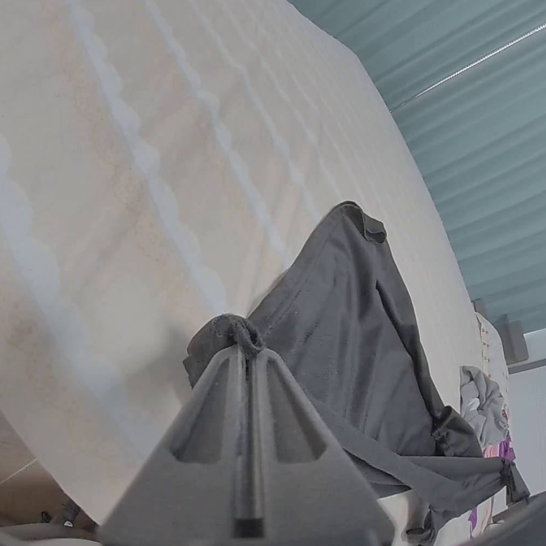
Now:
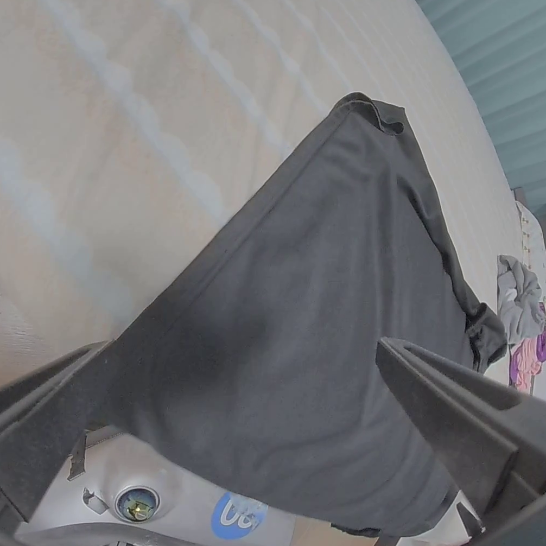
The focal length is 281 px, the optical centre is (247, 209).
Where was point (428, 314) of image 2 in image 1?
[399, 424]
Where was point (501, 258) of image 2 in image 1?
[463, 368]
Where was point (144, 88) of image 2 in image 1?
[169, 174]
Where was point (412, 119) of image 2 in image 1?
[390, 233]
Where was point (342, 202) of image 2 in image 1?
[330, 312]
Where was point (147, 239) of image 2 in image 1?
[150, 331]
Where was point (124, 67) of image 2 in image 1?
[153, 148]
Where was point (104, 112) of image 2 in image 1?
[128, 189]
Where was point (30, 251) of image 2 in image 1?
[21, 320]
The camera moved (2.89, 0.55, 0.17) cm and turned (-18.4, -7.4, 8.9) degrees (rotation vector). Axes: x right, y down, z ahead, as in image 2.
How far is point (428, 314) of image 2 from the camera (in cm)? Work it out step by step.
Match in image 1: (399, 424)
Lens distortion: too large to triangulate
Depth ~ 28.4 cm
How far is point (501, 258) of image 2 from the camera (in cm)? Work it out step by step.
Match in image 1: (463, 368)
Lens distortion: too large to triangulate
Depth ~ 57.3 cm
